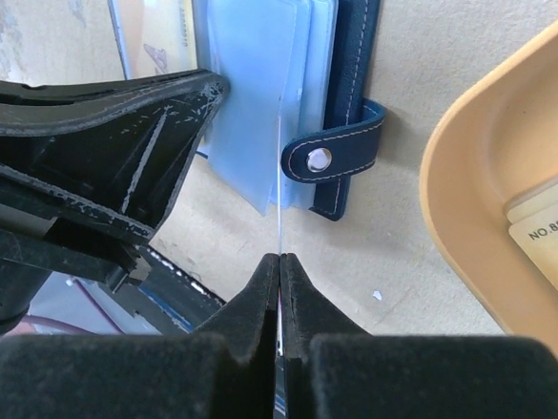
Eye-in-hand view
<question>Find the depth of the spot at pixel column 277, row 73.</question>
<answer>17cm</answer>
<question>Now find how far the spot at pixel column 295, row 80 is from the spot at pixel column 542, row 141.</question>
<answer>9cm</answer>
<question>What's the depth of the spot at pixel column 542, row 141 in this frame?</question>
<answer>13cm</answer>
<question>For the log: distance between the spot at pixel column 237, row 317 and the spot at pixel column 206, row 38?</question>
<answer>15cm</answer>
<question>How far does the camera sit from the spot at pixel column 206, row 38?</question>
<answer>19cm</answer>
